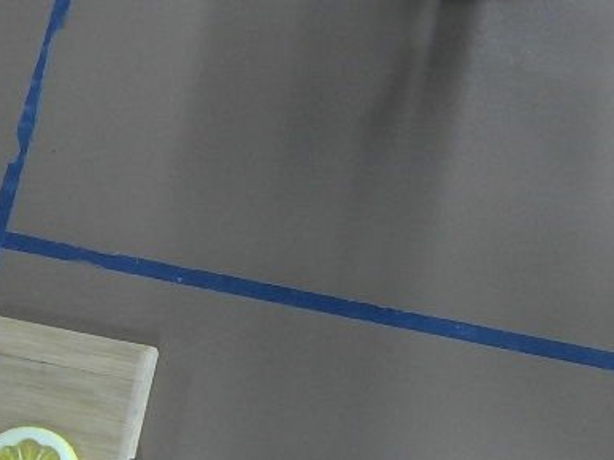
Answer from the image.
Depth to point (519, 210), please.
0.416 m
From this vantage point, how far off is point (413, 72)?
0.435 m
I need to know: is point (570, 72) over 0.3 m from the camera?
yes
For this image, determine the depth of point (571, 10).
0.428 m
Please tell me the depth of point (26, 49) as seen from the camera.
0.468 m
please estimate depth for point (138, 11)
0.462 m
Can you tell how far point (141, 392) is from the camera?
0.420 m
